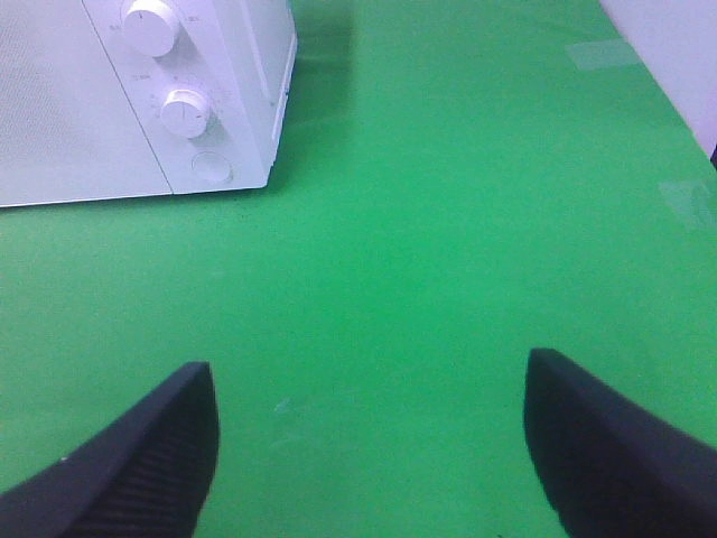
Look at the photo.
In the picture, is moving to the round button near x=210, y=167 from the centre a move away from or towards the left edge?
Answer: Towards
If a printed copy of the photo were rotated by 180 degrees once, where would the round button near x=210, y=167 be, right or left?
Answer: Right
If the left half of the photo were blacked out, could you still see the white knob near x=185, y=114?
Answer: No
